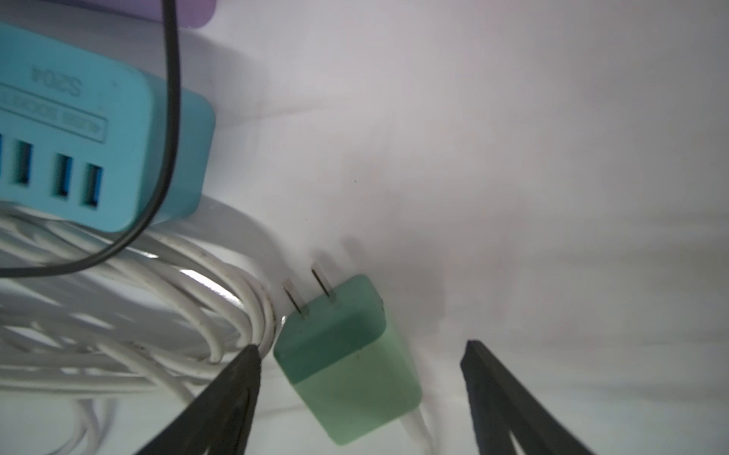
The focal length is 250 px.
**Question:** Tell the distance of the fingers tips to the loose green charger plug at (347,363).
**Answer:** 0.015 m.

